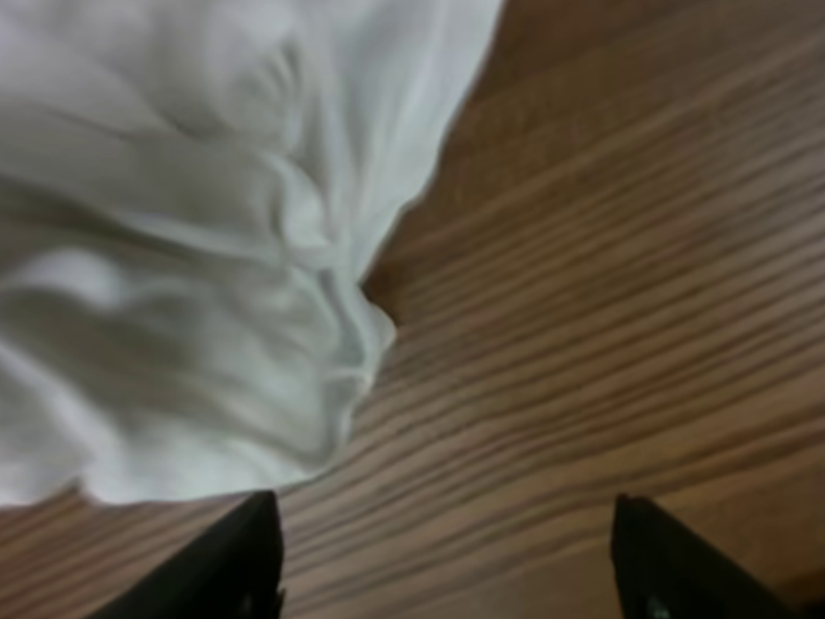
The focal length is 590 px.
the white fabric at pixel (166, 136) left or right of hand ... Left.
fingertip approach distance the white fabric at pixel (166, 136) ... 101 mm.
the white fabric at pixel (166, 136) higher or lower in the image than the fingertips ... Higher.
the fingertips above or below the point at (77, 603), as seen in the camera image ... Above.
